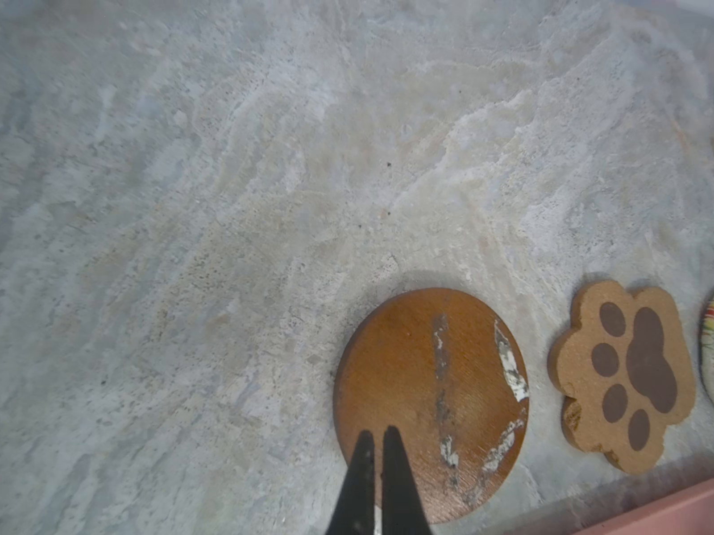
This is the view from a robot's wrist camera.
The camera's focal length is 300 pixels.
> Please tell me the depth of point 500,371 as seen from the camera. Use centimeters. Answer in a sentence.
Point 500,371 sits 15.7 centimeters from the camera.
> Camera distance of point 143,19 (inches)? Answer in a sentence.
Looking through the camera, point 143,19 is about 5.7 inches away.
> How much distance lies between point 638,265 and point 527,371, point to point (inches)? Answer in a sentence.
The distance of point 638,265 from point 527,371 is about 4.6 inches.
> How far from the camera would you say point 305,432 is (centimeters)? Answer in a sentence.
The range from the camera to point 305,432 is 14.1 centimeters.
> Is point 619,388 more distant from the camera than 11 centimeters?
Yes.
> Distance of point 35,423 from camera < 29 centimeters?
Yes.
